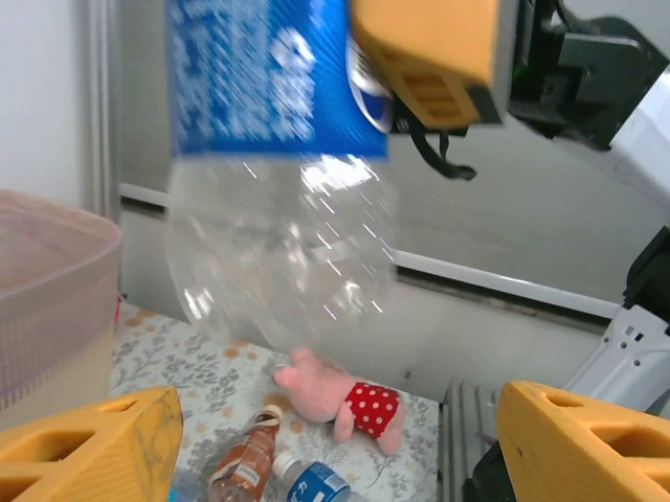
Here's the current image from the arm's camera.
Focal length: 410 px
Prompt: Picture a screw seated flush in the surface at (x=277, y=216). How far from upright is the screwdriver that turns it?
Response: 88 degrees.

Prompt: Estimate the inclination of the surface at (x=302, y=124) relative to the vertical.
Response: 13 degrees.

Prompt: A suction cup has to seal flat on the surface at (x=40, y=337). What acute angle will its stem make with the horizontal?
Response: 5 degrees.

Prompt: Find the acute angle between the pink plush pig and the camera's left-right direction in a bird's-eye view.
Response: 21 degrees.

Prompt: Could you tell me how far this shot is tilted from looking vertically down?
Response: 69 degrees.

